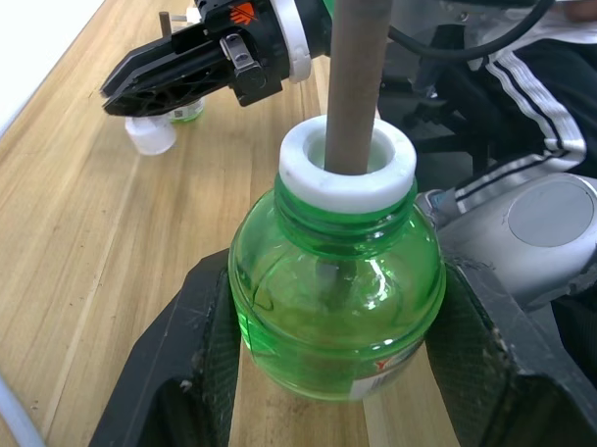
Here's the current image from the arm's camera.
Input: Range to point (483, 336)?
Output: It's 2.5 inches away.
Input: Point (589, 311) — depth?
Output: Maybe 10.4 inches.
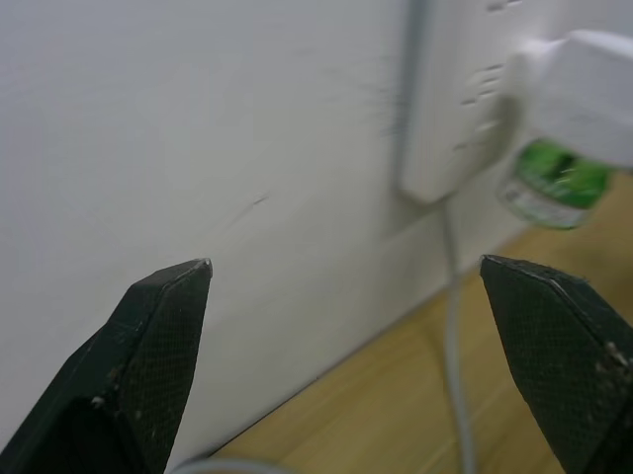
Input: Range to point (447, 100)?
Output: It's 7.2 inches away.
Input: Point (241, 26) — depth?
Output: Maybe 5.4 inches.
